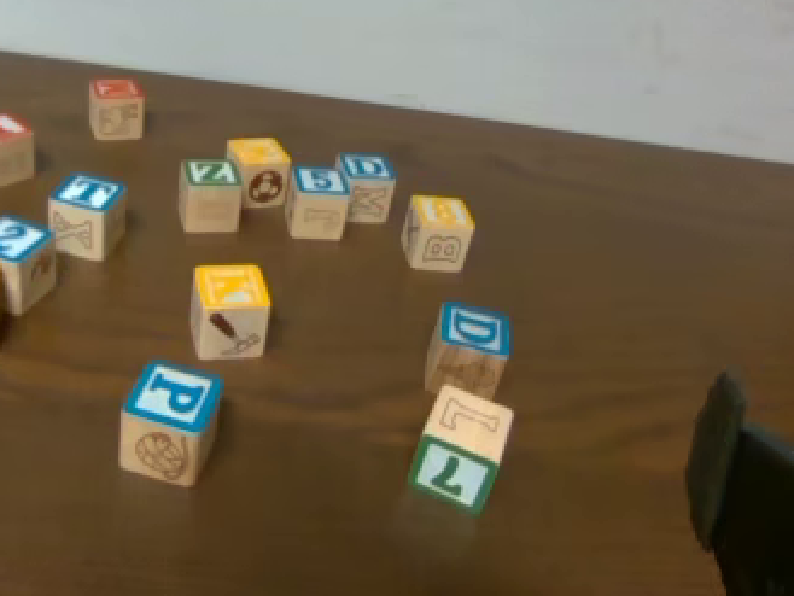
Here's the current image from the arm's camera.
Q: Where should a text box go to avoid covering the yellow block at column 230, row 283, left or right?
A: right
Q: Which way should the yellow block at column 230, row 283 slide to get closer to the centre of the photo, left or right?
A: right
